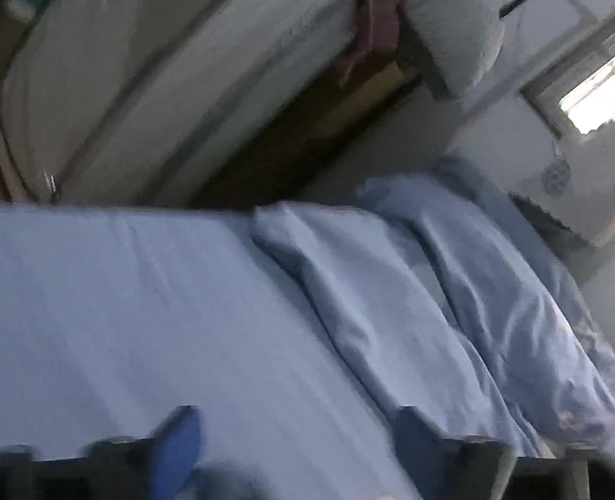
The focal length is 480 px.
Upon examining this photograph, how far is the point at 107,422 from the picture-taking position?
0.703 ft

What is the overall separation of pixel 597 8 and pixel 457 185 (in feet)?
2.42

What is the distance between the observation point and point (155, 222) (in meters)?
0.37

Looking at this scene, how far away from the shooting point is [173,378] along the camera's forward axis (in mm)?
273

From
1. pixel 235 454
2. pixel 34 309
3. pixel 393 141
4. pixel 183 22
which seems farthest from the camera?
pixel 393 141

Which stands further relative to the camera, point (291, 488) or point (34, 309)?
point (291, 488)

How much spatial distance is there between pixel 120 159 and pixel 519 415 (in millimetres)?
741

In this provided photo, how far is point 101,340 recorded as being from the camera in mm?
249

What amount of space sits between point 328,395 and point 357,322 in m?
0.11

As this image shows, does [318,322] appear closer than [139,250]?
No

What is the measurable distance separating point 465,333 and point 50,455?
26.45 inches

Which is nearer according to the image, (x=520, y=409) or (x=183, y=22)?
(x=183, y=22)

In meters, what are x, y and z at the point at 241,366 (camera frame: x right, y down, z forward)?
(-0.048, 0.084, 0.334)

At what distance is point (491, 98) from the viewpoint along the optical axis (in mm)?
1176

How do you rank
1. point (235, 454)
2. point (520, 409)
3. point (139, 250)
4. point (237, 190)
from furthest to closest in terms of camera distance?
1. point (237, 190)
2. point (520, 409)
3. point (139, 250)
4. point (235, 454)

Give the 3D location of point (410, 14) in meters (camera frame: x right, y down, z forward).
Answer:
(0.175, -0.406, 0.737)

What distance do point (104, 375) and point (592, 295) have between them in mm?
1209

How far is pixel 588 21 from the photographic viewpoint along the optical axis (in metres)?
1.06

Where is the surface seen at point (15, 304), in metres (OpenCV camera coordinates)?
(-0.152, 0.025, 0.215)

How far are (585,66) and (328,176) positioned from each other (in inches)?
31.97

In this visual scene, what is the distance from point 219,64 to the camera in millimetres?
654

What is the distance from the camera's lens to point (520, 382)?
0.72m

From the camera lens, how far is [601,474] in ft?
0.24
